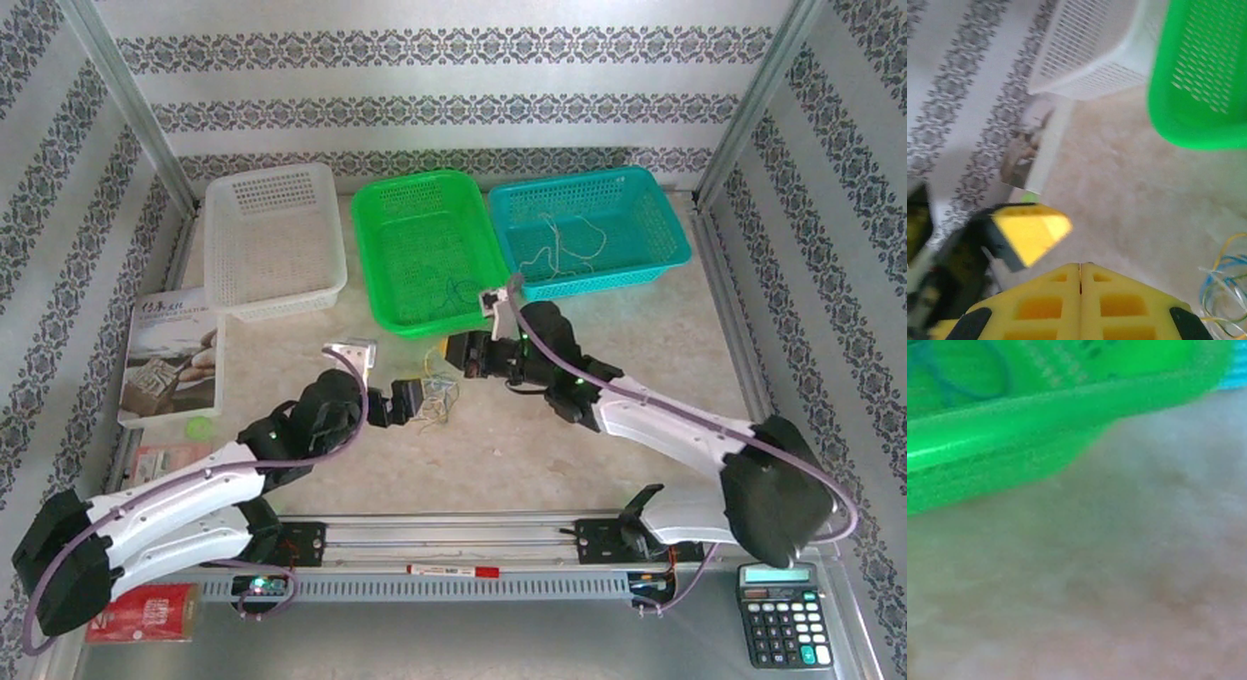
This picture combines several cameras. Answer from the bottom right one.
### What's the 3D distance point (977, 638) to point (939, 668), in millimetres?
approx 23 millimetres

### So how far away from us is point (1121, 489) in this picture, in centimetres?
37.4 centimetres.

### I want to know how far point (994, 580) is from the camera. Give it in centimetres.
29.7 centimetres or so.

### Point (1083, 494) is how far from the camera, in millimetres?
I'd say 358 millimetres.

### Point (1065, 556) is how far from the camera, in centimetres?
Its depth is about 32.5 centimetres.

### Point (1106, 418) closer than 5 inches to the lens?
No.

